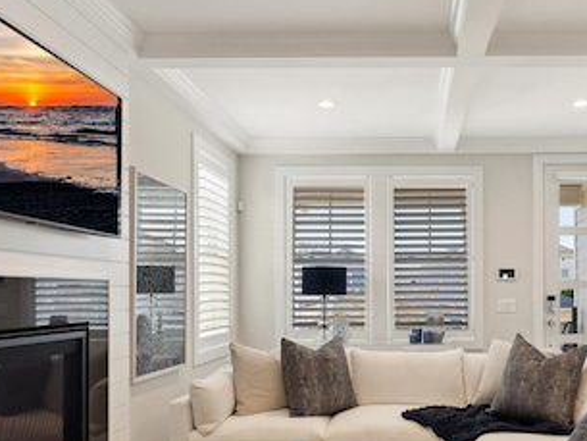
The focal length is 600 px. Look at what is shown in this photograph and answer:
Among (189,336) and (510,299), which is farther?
(510,299)

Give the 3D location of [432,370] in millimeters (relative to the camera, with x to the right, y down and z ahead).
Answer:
(924, 1004, 3832)

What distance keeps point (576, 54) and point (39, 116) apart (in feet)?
8.40

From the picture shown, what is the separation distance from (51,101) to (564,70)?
2843 mm

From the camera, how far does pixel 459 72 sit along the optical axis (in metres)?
3.48

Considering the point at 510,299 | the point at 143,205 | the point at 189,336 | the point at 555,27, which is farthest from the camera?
the point at 510,299

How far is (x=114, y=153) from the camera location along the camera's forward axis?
316 centimetres

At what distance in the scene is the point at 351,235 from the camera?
562 cm

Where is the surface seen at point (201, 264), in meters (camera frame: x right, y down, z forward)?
(-0.66, 0.35, 4.68)

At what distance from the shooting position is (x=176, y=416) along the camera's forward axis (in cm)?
337

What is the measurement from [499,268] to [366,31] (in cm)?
290

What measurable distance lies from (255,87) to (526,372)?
8.50 ft

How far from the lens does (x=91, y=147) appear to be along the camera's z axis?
9.68ft

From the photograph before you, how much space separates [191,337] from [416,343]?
1971mm

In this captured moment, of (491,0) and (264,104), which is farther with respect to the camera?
(264,104)

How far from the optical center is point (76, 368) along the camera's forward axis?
2.85 m

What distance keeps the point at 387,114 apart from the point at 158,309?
2.26 metres

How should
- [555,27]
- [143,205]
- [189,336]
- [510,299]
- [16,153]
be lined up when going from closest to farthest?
[16,153] → [555,27] → [143,205] → [189,336] → [510,299]

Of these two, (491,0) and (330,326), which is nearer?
(491,0)

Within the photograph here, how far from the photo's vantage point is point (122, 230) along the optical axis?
334 centimetres

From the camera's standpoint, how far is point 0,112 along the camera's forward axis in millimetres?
2404

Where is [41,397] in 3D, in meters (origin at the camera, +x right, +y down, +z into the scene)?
(-1.02, 0.74, 2.64)

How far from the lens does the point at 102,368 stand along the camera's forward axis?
303 cm
